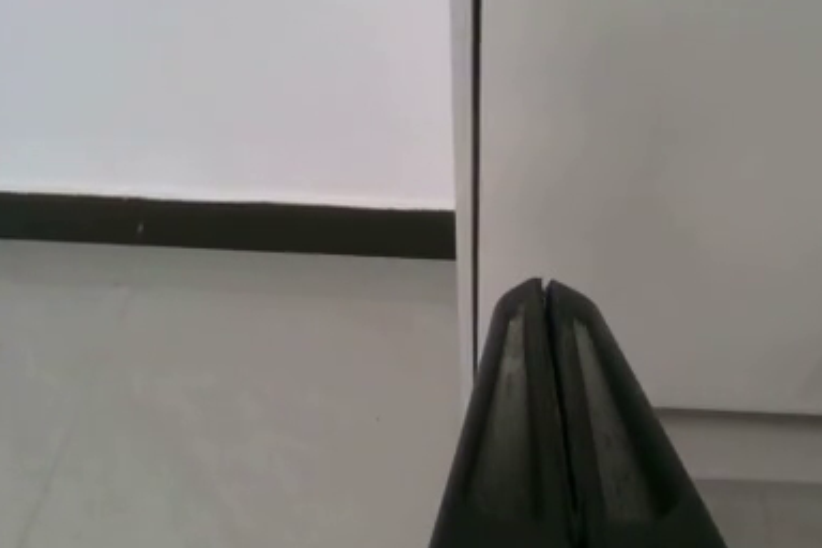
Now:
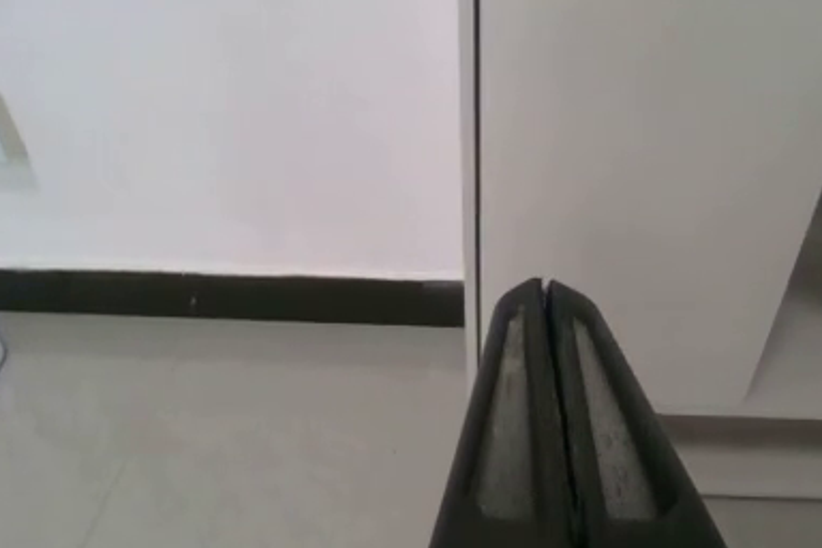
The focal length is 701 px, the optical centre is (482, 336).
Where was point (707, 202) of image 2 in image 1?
[790, 185]
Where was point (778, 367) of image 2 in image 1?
out of view
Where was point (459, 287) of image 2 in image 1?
[453, 220]
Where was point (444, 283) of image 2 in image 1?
[434, 213]
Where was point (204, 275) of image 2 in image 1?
[150, 199]
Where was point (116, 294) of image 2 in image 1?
[49, 219]
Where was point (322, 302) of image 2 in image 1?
[292, 232]
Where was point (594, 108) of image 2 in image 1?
[647, 57]
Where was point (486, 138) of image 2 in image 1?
[489, 96]
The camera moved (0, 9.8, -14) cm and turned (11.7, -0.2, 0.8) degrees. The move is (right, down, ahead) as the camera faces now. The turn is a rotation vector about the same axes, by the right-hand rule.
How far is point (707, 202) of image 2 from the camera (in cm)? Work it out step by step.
Same point in image 1: (790, 185)
Lens distortion: small
With the camera's turn undone = (790, 185) rotated by (-11.7, 0.2, -0.8) degrees = (785, 326)
Disparity in y = 326 - 202 = 124 px
Pixels from centre = 326 - 336 = -10 px
Depth = (focal length × move down - pixels from centre × move ahead) / disparity = (701 × 9.8 - (-10) × (-14)) / 124 = (6869.8 - 140) / 124 = 6729.8 / 124 = 54.3 cm
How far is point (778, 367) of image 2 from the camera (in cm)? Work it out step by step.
Same point in image 1: out of view, so can't triangulate
Estimated depth ≈ 73.6 cm
